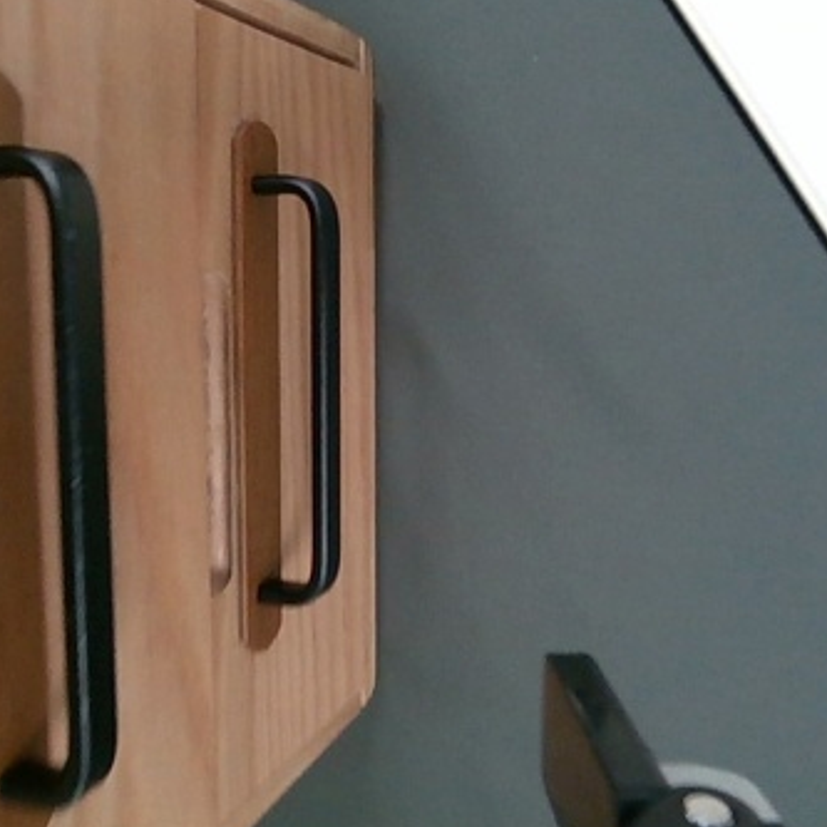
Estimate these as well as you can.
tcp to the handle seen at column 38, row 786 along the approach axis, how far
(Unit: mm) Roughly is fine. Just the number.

81

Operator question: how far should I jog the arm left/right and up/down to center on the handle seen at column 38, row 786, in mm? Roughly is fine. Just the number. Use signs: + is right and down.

(-61, 72)

